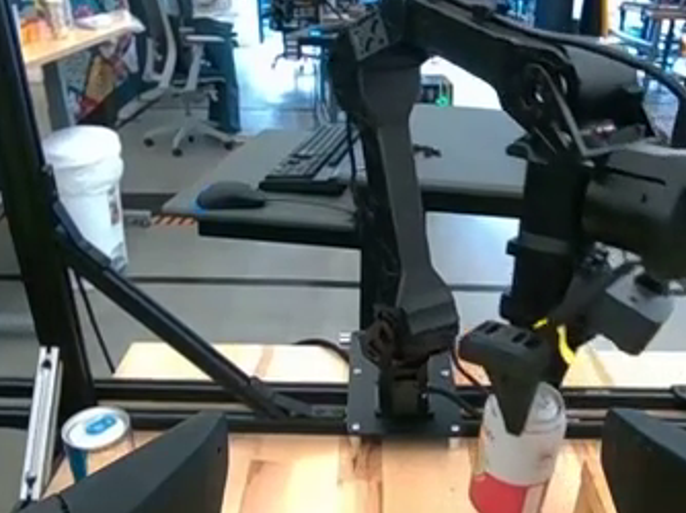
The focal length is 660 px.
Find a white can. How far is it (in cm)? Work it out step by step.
Position in the image: (514, 468)
Edge pixels: (479, 445), (555, 460)
Size in the image = √((555 − 479)² + (460 − 445)²) = 77 px
Physical size ≈ 6.2 cm
Depth = focal length × physical size ÷ size in the image = 660 × 6.2 ÷ 77 = 53.1 cm
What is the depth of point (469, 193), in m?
1.080
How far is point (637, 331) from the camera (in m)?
0.453
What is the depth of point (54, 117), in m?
3.218
